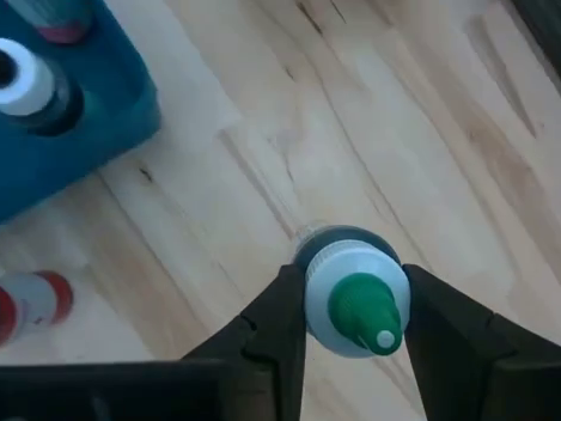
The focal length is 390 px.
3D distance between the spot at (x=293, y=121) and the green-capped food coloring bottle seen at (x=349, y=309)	20.5 cm
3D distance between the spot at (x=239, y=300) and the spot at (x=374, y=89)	17.8 cm
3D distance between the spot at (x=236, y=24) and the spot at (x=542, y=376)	28.4 cm
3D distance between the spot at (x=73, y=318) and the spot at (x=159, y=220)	7.9 cm
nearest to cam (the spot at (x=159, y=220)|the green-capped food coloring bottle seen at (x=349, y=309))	The green-capped food coloring bottle seen at (x=349, y=309)
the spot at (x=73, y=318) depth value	25.3 cm
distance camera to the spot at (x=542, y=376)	4.5 cm
